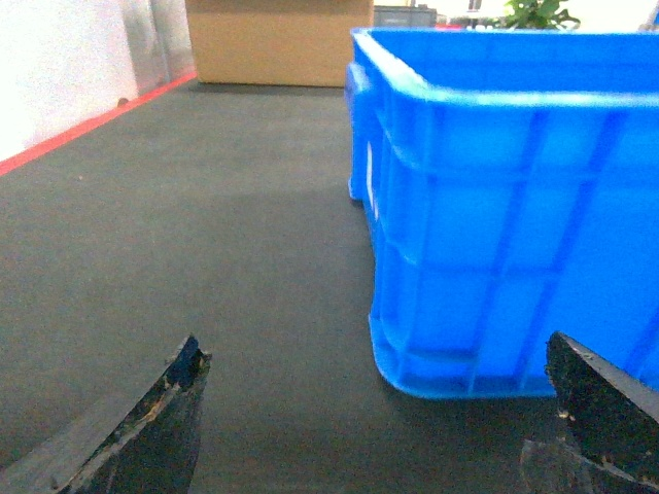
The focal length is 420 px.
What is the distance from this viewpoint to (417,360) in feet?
0.77

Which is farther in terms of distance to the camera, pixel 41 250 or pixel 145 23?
pixel 145 23

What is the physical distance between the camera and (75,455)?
67 mm

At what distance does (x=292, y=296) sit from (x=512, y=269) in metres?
0.18

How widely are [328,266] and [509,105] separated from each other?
0.763 feet

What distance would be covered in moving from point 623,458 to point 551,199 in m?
0.12

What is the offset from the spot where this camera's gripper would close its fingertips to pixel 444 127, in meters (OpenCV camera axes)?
(0.031, -0.071, 0.057)

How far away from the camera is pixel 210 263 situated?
1.186ft

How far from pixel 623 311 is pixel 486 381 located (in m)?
0.08

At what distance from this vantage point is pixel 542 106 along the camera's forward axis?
0.15 metres

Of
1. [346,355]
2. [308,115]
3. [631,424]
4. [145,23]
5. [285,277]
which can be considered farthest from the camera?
[145,23]

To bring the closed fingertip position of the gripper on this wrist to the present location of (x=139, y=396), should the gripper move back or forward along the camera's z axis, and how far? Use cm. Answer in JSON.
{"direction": "back", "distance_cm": 2.2}

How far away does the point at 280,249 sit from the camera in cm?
38.2

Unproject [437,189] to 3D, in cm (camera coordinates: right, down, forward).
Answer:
(4.1, -2.8, 17.3)

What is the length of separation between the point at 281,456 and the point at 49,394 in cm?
14.9

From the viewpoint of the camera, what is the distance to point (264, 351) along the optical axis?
10.86 inches

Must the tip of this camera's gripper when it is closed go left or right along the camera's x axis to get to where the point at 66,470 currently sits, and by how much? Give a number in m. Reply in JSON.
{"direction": "left", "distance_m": 0.052}

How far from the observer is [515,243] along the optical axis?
185 mm

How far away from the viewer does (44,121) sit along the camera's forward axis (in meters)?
0.69

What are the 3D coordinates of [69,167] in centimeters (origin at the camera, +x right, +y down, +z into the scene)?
(-37.2, -12.2, 56.7)

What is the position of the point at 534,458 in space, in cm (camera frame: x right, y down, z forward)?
(4.4, 4.6, 9.2)

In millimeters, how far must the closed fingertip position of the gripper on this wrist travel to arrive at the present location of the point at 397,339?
141

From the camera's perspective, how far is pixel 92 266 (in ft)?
1.18

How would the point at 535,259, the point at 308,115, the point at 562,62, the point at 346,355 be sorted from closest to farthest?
the point at 535,259
the point at 346,355
the point at 562,62
the point at 308,115

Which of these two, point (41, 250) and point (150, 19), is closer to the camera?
point (41, 250)

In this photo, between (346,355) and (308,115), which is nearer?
(346,355)

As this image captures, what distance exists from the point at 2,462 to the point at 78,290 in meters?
0.14
